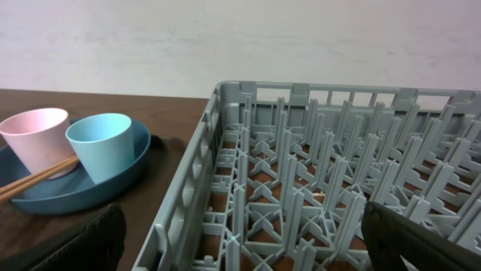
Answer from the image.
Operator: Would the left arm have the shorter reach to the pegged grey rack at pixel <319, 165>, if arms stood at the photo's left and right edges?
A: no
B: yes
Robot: A
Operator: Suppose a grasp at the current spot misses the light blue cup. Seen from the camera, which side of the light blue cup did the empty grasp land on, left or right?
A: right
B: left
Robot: A
